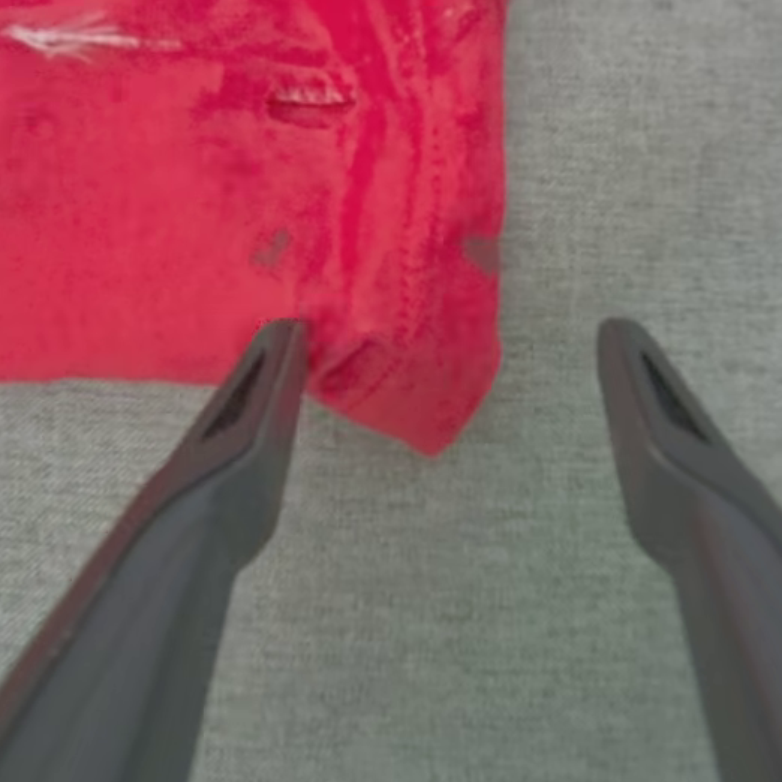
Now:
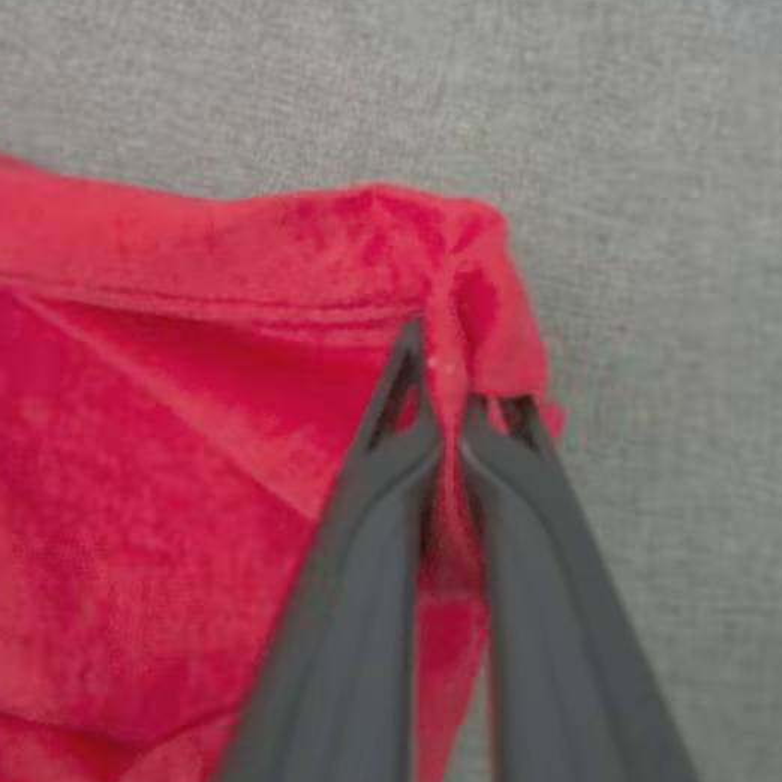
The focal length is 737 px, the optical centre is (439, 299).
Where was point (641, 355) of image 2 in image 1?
[735, 133]
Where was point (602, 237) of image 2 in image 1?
[663, 5]
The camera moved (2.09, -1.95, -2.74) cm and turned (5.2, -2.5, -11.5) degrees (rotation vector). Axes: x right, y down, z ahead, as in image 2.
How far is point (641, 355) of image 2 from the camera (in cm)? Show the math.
Match in image 1: (735, 133)
Lens distortion: small
With the camera's turn undone = (735, 133) rotated by (-5.2, 2.5, 11.5) degrees = (790, 265)
Shift in x = 790 − 641 = 149 px
Pixels from centre = 790 − 439 = 351 px
Depth = (focal length × move right − pixels from centre × move ahead) / shift = (737 × 2.09 − 351 × (-2.74)) / 149 = (1540.33 − (-961.74)) / 149 = 2502.07 / 149 = 16.8 cm
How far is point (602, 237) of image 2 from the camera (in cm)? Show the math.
Match in image 1: (663, 5)
Lens distortion: small
With the camera's turn undone = (663, 5) rotated by (-5.2, 2.5, 11.5) degrees = (739, 128)
Shift in x = 739 − 602 = 137 px
Pixels from centre = 739 − 439 = 300 px
Depth = (focal length × move right − pixels from centre × move ahead) / shift = (737 × 2.09 − 300 × (-2.74)) / 137 = (1540.33 − (-822)) / 137 = 2362.33 / 137 = 17.2 cm
